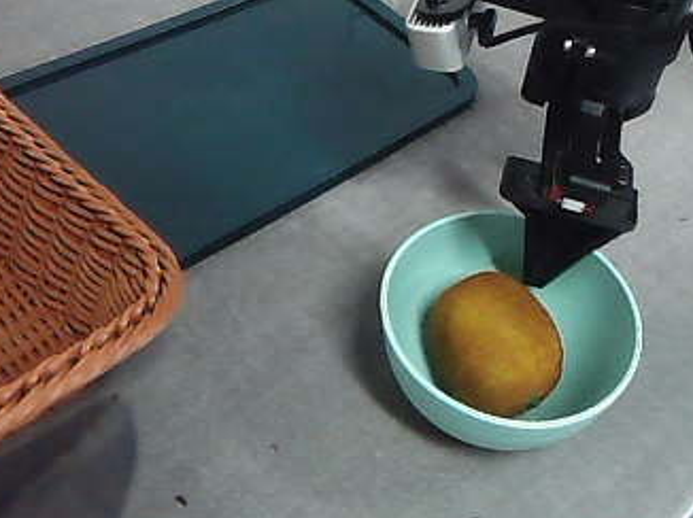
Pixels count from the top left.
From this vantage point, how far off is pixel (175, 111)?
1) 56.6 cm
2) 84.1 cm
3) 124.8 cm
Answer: 1)
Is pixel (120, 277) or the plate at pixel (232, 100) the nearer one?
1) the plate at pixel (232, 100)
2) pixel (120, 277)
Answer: 2)
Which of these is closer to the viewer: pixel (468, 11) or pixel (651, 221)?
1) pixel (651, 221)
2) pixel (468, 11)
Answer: 2)
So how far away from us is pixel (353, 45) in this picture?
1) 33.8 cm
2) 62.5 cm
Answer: 2)
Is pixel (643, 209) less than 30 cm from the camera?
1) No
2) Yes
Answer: 1)
